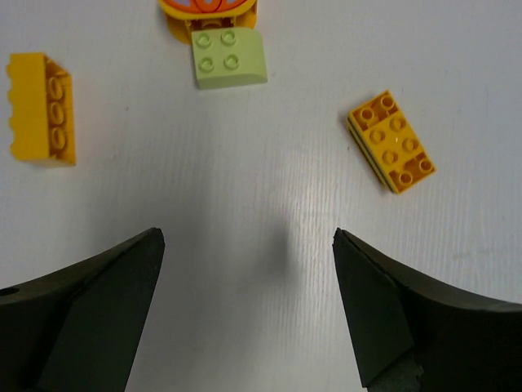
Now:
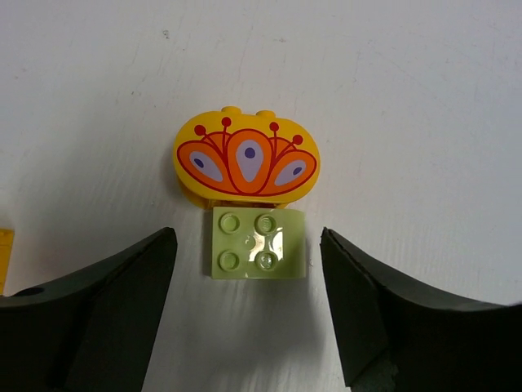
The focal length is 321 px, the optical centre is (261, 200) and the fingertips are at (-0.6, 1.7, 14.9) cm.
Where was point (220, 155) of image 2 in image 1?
out of view
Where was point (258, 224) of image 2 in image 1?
[223, 38]
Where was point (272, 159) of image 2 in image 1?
out of view
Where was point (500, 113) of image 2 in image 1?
out of view
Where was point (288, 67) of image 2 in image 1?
out of view
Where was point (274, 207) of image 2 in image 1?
[232, 23]
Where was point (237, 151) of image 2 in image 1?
out of view
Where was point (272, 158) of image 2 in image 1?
out of view
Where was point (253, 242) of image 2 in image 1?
[221, 49]
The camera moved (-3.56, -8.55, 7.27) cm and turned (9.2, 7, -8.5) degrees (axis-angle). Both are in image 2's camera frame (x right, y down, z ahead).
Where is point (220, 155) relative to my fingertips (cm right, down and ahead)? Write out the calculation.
Same point in image 1: out of view, so can't triangulate
Depth ≈ 13.2 cm
Right of the camera = (x - centre x) * depth / focal length = (220 - 261) * 13.2 / 321 = -1.7 cm
Down from the camera = (y - centre y) * depth / focal length = (155 - 200) * 13.2 / 321 = -1.9 cm
From the fingertips = (right, down, depth) - fingertips = (-1.7, -1.9, 13.2) - (-0.6, 1.7, 14.9) = (-1.1, -3.6, -1.7) cm
Between the fingers? no
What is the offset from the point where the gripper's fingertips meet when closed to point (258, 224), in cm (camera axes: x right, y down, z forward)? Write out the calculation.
Same point in image 1: (223, 38)
Lens distortion: small
With the camera's turn undone = (223, 38) rotated by (-9.2, -7, 8.5) degrees = (206, 90)
Parallax in y = 90 - 224 = -134 px
Pixels from centre = 90 - 200 = -110 px
Depth = (focal length * move down - pixels from centre * move ahead) / parallax = (321 * (-8.55) - (-110) * 7.27) / (-134) = (-2744.55 - (-799.7)) / (-134) = -1944.85 / (-134) = 14.5 cm
Right of the camera = (x - centre x) * depth / focal length = (258 - 261) * 14.5 / 321 = -0.1 cm
Down from the camera = (y - centre y) * depth / focal length = (224 - 200) * 14.5 / 321 = 1.1 cm
From the fingertips = (right, down, depth) - fingertips = (-0.1, 1.1, 14.5) - (-0.6, 1.7, 14.9) = (0.5, -0.6, -0.4) cm
Between the fingers? yes
